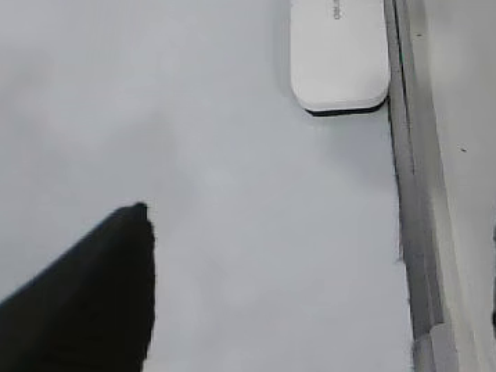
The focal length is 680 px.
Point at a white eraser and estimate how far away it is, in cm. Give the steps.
Location: (338, 18)
Opposite edges: (290, 32), (384, 23)
Size in the image = √((384 - 290)² + (32 - 23)²) = 94 px
Physical size ≈ 6.0 cm
Distance = focal length · physical size / size in the image = 680 · 6.0 / 94 = 43.4 cm
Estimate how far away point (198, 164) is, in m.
0.423
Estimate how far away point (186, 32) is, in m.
0.480
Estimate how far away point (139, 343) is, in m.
0.109
